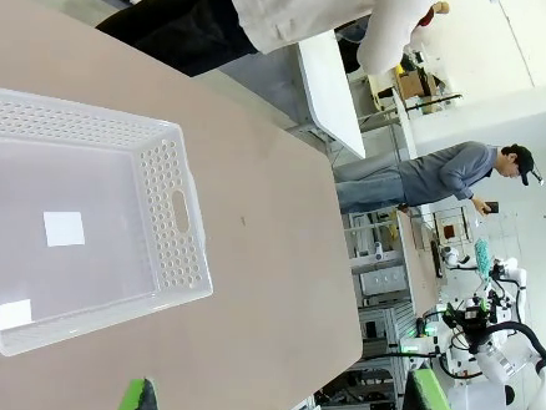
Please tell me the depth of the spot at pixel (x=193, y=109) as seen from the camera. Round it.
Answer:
~71 cm.
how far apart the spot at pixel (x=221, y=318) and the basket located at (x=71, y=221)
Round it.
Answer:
~28 cm.
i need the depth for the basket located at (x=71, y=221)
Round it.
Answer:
~45 cm.
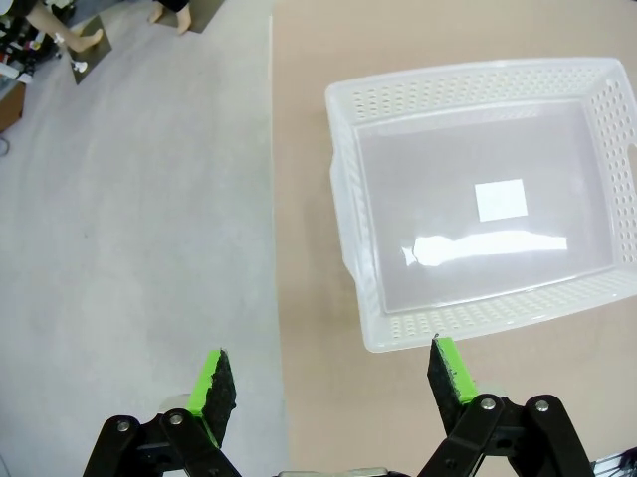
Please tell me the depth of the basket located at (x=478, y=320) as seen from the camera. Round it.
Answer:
~27 cm.
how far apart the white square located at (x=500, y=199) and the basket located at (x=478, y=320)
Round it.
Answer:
~12 cm.
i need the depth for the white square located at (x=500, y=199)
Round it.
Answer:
~31 cm.
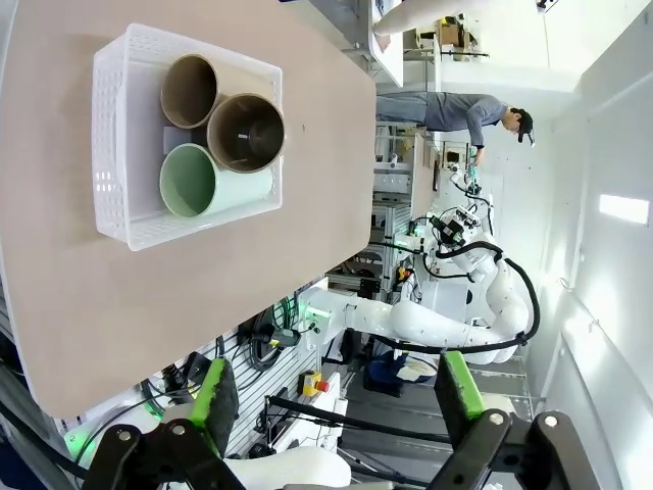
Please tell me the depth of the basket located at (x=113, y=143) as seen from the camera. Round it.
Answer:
~29 cm.
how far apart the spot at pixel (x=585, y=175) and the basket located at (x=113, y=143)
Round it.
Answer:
~399 cm.
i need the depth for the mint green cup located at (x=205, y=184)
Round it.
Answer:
~43 cm.
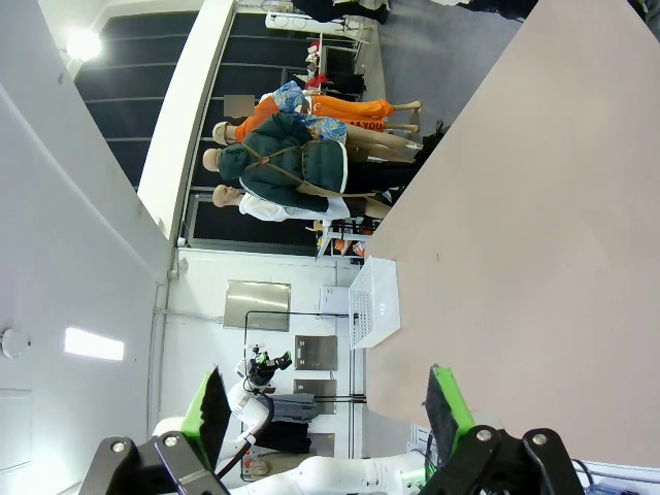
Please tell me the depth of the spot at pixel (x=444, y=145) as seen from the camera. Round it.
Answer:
~74 cm.
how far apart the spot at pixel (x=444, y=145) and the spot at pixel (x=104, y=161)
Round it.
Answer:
~259 cm.
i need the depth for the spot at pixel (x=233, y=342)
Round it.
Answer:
~420 cm.
